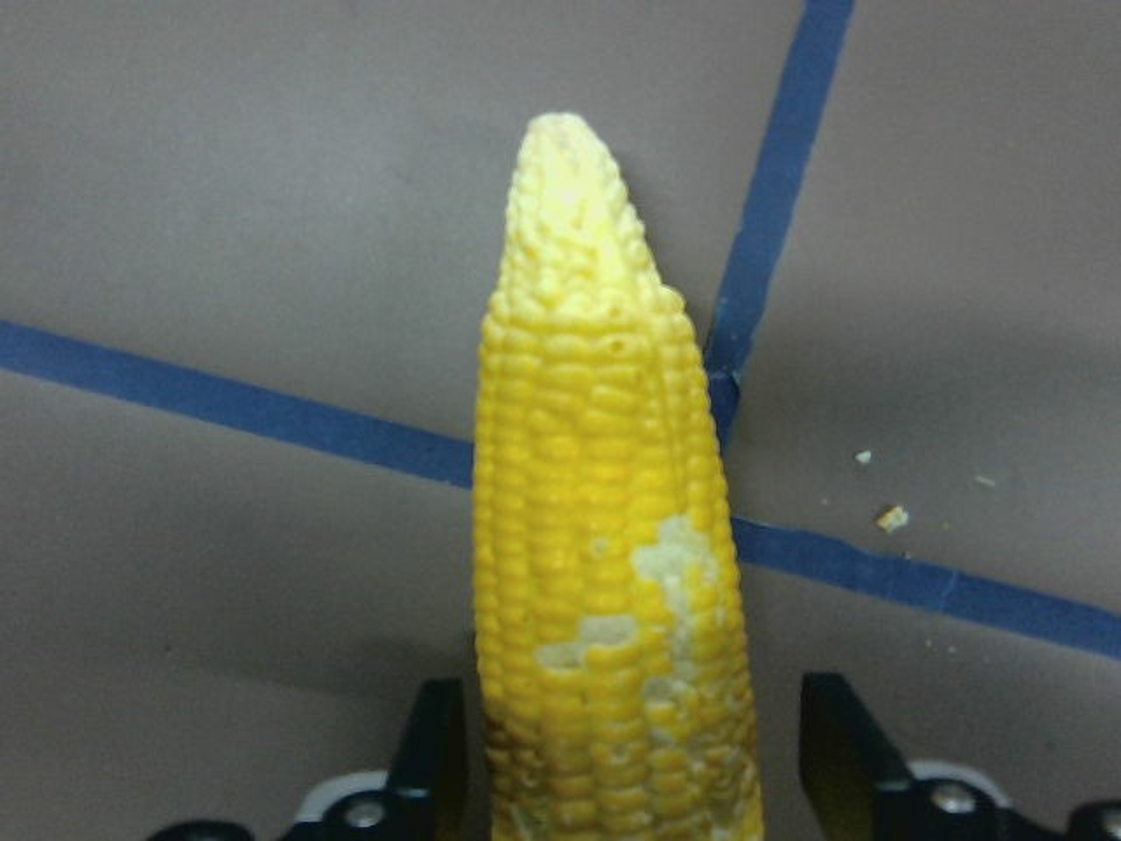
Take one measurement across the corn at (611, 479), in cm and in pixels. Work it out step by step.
True size ≈ 4.2 cm
Opposite edges: (475, 491), (719, 470)
Size in pixels = sqrt((719 - 475)^2 + (491 - 470)^2) = 245 px
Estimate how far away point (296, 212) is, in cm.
16.4
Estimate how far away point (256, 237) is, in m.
0.17
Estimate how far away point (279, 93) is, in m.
0.16
